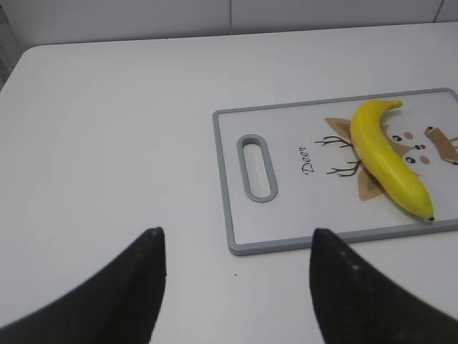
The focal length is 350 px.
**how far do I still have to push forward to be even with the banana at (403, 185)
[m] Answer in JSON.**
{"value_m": 0.244}

